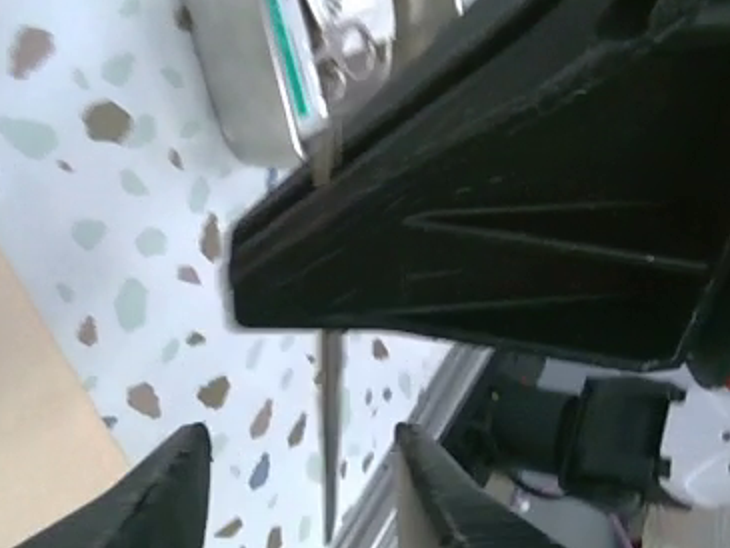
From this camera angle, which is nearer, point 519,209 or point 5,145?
point 519,209

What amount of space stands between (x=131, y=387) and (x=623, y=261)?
23.1cm

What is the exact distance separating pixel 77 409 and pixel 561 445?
35.0cm

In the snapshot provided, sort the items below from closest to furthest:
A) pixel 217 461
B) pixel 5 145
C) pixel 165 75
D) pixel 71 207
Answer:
pixel 5 145, pixel 71 207, pixel 165 75, pixel 217 461

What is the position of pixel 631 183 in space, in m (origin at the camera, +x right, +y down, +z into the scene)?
(0.042, -0.014, 0.123)

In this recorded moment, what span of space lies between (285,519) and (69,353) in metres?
0.17

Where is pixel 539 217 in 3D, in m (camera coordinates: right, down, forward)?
(0.028, -0.009, 0.126)

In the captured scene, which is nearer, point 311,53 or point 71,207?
point 71,207

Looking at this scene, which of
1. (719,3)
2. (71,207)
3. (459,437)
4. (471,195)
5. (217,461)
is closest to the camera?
(719,3)

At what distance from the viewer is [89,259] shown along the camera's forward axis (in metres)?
0.29

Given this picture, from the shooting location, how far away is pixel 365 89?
1.370 feet

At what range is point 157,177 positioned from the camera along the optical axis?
12.19 inches

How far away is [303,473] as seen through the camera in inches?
16.14

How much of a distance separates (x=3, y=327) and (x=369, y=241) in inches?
6.99

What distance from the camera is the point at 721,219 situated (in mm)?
117

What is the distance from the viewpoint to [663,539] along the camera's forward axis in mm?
714

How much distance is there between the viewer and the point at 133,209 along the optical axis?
0.30 metres

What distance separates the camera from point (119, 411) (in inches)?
11.95

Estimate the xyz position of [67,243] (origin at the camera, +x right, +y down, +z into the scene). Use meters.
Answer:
(-0.107, -0.011, 0.277)

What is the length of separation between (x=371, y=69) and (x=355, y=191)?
12.31 inches

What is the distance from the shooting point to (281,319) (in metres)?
0.14

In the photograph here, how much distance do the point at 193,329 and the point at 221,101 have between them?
9.7cm
